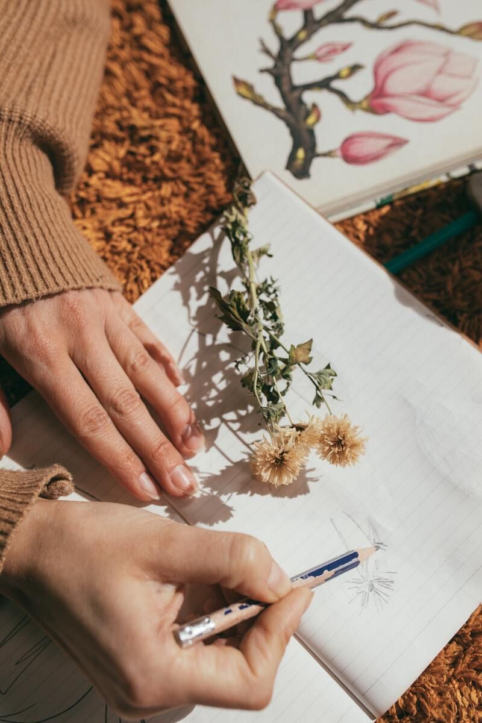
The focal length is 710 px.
> The dried flower stem @ x=276, y=367 — depth in cm?
39.5
> Measure the dried flower stem @ x=276, y=367 for me, longest side. Give it in cm.
15.9
> The pencil held in hand @ x=257, y=607, length end to end in cm?
11.2
> Taking depth into account, what's the distance between the pencil held in hand @ x=257, y=607 and the dried flower stem @ x=276, y=367 in cm?
12.7
